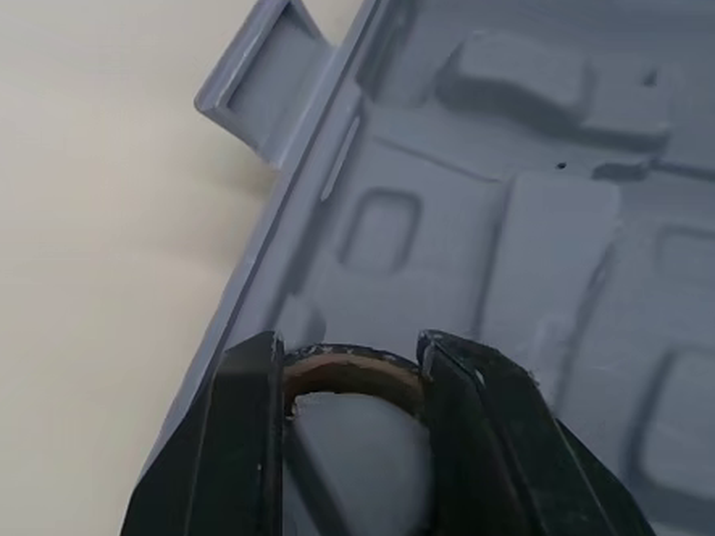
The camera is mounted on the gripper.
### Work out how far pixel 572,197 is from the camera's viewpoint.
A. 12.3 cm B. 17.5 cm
A

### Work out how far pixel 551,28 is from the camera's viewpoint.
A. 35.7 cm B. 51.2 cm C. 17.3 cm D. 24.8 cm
C

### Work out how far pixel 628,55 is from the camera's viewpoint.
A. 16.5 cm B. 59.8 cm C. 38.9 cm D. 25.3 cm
A

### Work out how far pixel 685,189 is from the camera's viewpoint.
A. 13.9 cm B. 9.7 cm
A

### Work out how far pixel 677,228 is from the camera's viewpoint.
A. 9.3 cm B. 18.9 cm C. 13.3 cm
C

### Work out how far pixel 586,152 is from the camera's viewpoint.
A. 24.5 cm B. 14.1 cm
B

